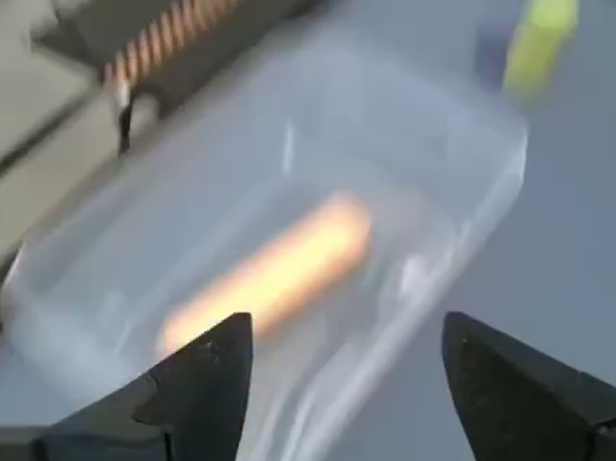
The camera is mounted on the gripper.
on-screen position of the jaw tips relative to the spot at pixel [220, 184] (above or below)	below
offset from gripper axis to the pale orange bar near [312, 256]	left: 0.3 inches; down: 0.9 inches
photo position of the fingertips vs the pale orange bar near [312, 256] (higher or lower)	lower
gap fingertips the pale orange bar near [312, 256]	5.2 inches
